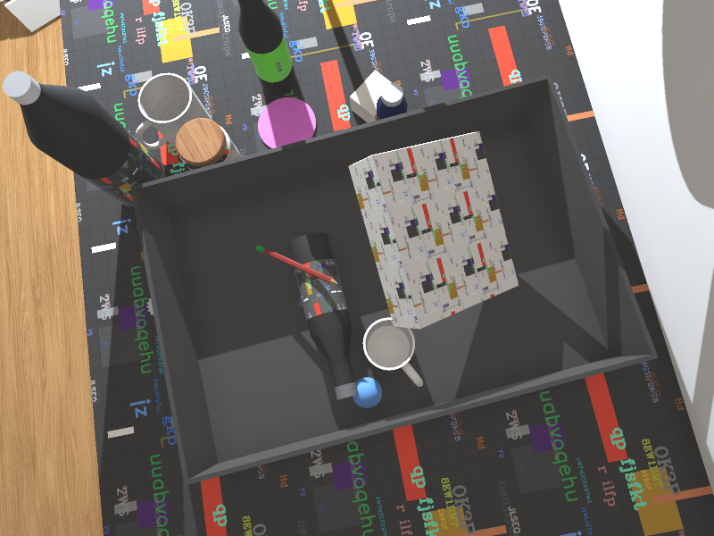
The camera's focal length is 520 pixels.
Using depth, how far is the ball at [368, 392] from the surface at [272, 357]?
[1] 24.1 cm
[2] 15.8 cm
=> 2
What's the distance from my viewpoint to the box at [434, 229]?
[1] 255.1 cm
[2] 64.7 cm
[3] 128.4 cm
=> 2
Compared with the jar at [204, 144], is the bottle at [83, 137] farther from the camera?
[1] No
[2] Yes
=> 1
